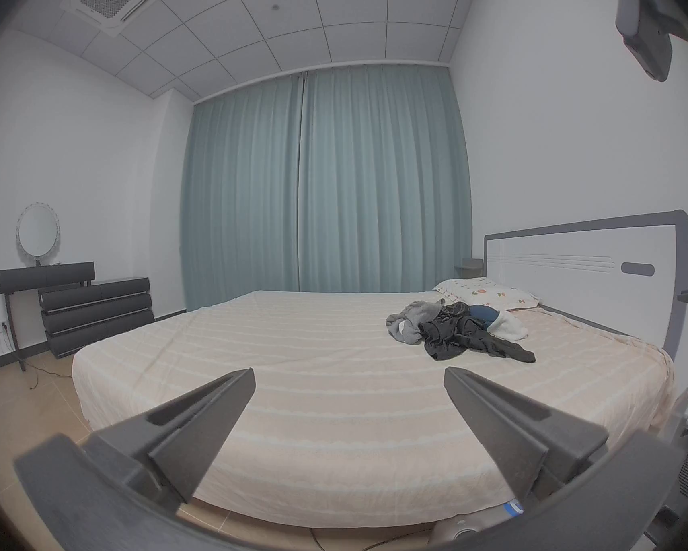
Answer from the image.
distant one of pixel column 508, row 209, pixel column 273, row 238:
pixel column 273, row 238
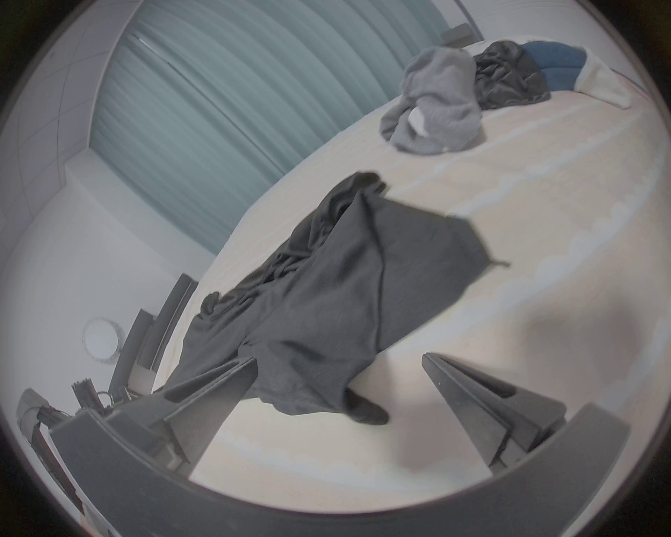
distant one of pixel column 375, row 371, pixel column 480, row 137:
pixel column 480, row 137
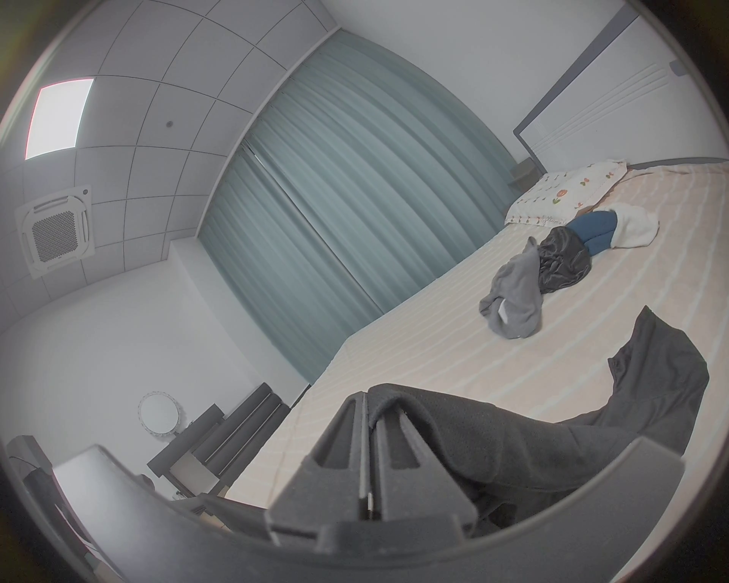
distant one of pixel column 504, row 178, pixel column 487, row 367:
pixel column 504, row 178
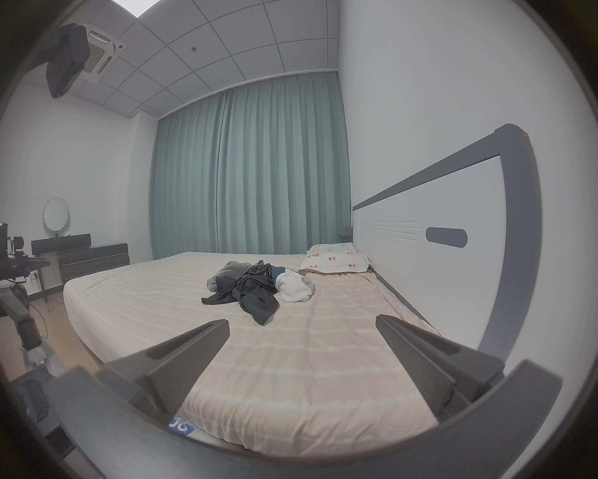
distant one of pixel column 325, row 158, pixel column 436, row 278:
pixel column 325, row 158
